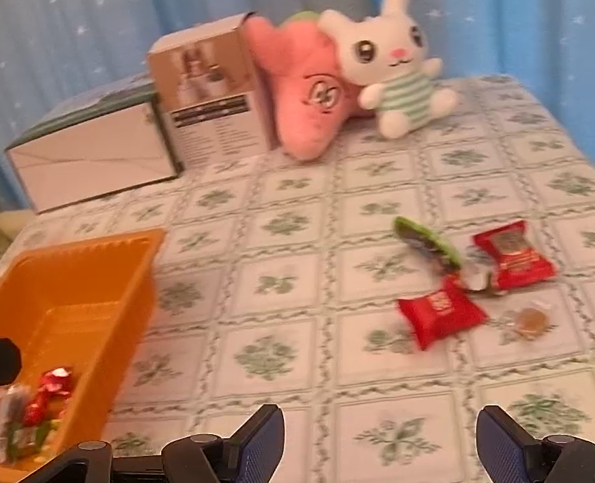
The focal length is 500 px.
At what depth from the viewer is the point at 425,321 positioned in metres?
0.35

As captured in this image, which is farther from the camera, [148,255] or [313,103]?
[313,103]

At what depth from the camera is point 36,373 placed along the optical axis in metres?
0.46

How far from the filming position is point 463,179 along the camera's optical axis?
52.7 cm

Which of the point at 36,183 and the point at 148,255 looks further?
the point at 36,183

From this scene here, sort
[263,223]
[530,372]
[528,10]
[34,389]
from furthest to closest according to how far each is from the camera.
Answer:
1. [528,10]
2. [263,223]
3. [34,389]
4. [530,372]

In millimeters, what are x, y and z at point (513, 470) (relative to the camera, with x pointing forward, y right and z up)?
(87, 42, -46)

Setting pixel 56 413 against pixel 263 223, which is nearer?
pixel 56 413

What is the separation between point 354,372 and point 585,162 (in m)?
0.36

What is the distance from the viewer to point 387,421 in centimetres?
32.3

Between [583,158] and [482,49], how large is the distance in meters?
0.35

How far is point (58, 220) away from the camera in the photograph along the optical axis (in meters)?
0.72

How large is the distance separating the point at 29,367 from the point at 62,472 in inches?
18.57

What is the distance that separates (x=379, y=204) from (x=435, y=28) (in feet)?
1.34

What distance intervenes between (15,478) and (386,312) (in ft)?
1.03

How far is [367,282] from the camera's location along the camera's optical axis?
1.441 ft

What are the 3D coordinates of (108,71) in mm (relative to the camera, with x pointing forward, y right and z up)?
(1033, -428, 380)

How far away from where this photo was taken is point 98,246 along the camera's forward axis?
49.5cm

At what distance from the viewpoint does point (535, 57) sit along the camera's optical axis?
778 millimetres

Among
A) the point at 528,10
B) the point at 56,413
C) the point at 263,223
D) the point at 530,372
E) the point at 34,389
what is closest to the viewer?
the point at 530,372

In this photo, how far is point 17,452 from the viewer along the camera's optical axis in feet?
1.19

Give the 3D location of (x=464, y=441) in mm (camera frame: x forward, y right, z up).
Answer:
(293, 105, -127)

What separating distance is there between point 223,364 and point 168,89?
1.375 ft
